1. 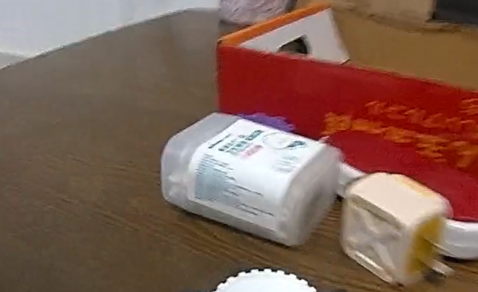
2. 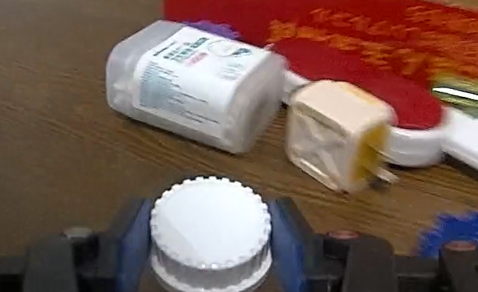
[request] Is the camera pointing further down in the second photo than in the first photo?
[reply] yes
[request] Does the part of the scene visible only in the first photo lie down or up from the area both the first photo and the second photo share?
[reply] up
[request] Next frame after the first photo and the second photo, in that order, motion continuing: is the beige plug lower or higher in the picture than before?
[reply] higher
